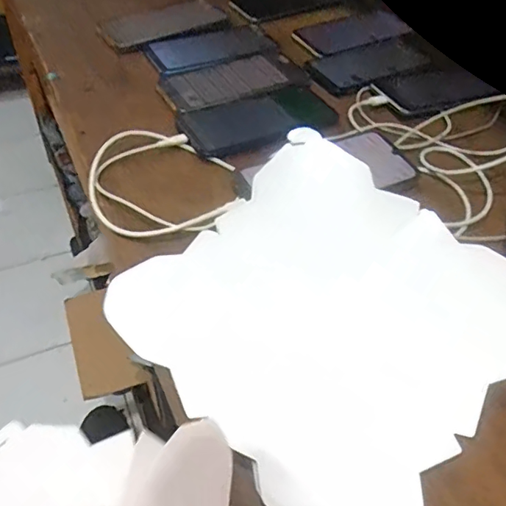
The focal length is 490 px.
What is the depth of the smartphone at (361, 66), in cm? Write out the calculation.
Opposite edges: (317, 82), (420, 51)
Real size across the line of sight ~ 13.6 cm
Size in pixels = sqrt((420 - 317)**2 + (82 - 51)**2) = 108 px
Depth = focal length * real size / size in pixels = 490 * 13.6 / 108 = 61.7 cm
